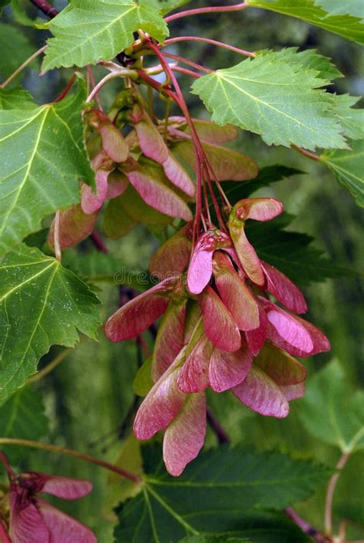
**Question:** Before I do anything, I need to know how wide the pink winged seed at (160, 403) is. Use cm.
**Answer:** 0.7 cm.

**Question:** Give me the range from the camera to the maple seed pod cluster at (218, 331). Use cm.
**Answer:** 22.1 cm.

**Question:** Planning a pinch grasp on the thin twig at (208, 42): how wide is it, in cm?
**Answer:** 0.1 cm.

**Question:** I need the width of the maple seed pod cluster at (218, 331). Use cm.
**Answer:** 4.5 cm.

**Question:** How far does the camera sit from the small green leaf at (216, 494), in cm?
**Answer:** 31.3 cm.

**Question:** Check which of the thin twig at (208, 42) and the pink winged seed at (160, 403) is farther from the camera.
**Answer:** The thin twig.

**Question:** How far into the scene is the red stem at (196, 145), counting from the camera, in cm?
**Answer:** 24.3 cm.

